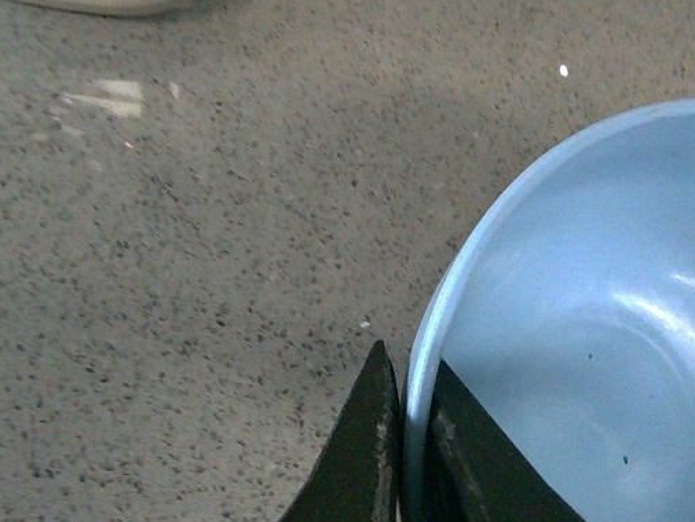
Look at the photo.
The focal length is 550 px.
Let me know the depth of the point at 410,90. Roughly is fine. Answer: 9 in
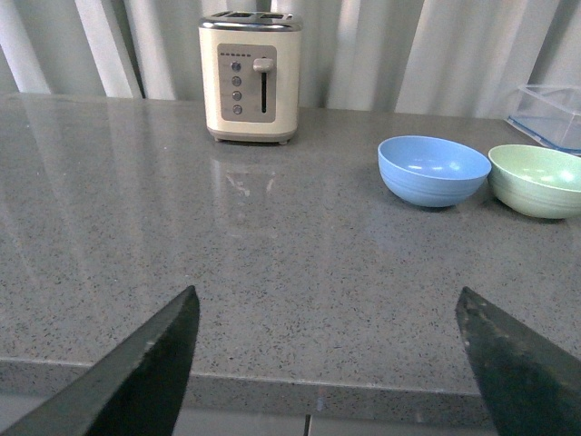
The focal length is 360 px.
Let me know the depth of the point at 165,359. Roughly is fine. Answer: 3 in
